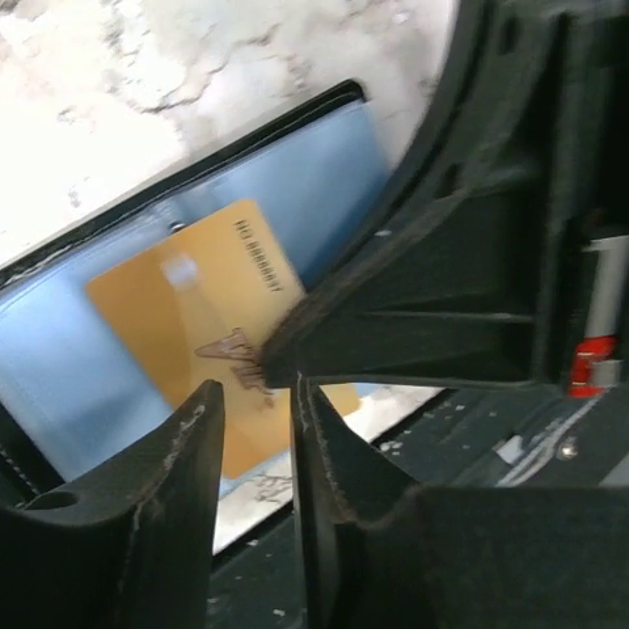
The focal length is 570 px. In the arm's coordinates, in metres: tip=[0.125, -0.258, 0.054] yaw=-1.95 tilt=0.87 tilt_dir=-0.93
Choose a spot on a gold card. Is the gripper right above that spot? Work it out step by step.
Gold card: pixel (194, 300)
Going straight down, the gripper lands at: (208, 368)
Gap right in the picture ≈ -0.004 m
Gap up in the picture ≈ 0.021 m
Picture right, in the arm's axes = (cos(yaw), sin(yaw)) = (cos(-1.95), sin(-1.95)) = (-0.370, -0.929)
Picture up, in the arm's axes = (-sin(yaw), cos(yaw)) = (0.929, -0.370)
Move = gap right × picture right + gap up × picture up = -0.004 × (-0.370, -0.929) + 0.021 × (0.929, -0.370) = (0.021, -0.004) m
New position = tip + move = (0.125, -0.258) + (0.021, -0.004) = (0.146, -0.262) m
Length of the move = √(0.021² + (-0.004)²) = 0.021 m
Lined up (within 0.02 m)? 0.021 ≥ 0.02, so no
